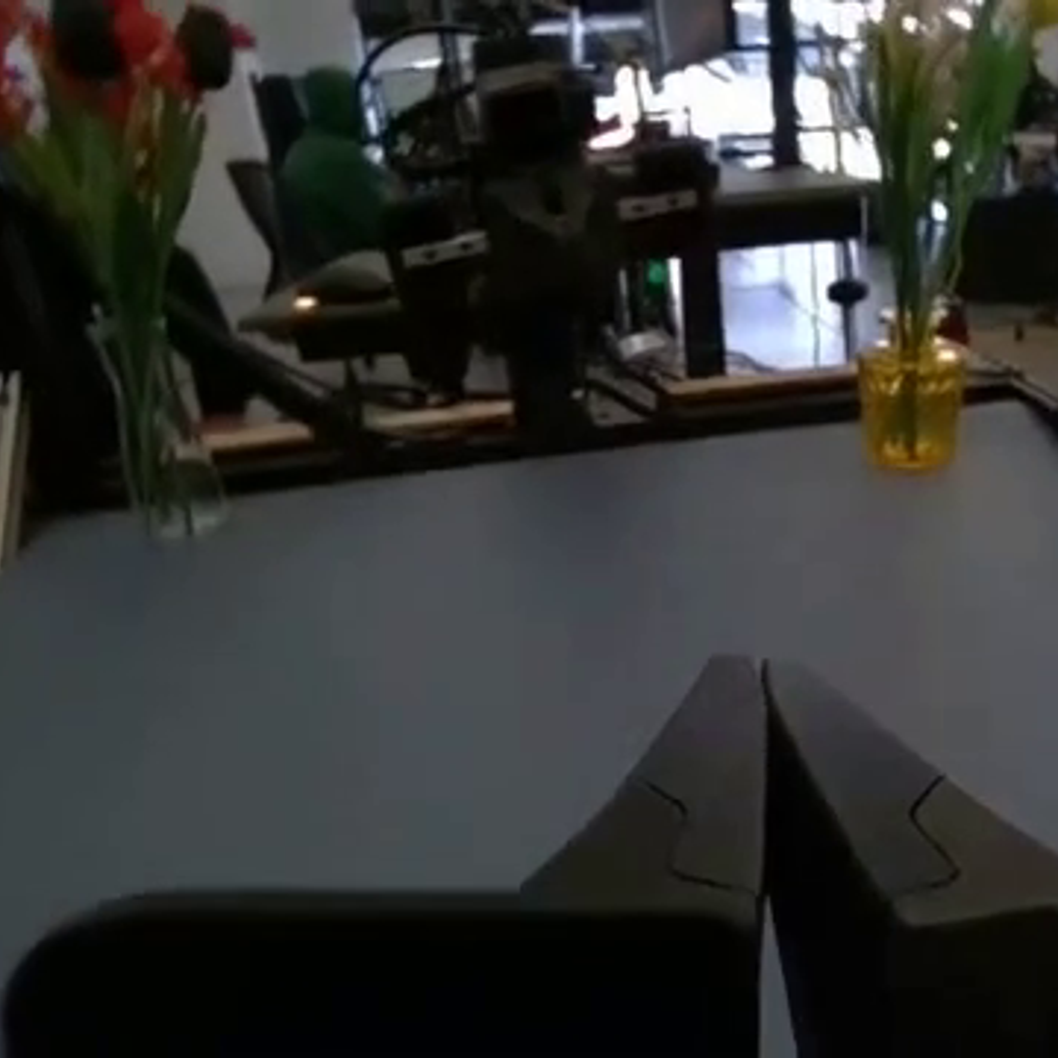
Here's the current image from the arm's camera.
Operator: At what distance from the camera does the yellow vase near (912, 383) appear? Measure in inches. A rough figure will do. Reply in plain English.
Robot: The range from the camera to the yellow vase near (912, 383) is 24 inches.
Operator: 6 inches wide hole, the yellow vase near (912, 383) pass or not
(yes/no)
Robot: yes
